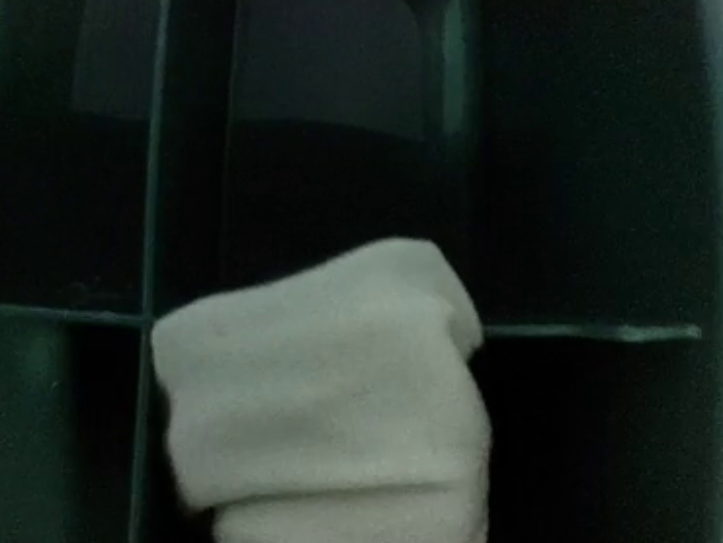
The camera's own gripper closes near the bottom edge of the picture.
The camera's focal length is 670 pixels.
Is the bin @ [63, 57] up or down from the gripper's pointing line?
up
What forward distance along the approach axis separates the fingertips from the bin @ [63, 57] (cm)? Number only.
8.4
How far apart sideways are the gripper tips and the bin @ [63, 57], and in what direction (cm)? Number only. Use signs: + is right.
-6.6
